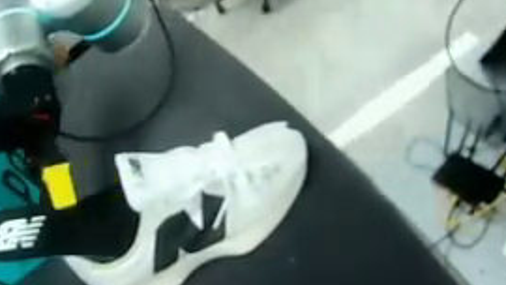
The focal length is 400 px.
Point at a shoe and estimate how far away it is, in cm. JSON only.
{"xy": [210, 201], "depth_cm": 39.5}
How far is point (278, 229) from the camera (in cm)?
42.5
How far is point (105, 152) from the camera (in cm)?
66.2
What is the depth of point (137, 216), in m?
0.389
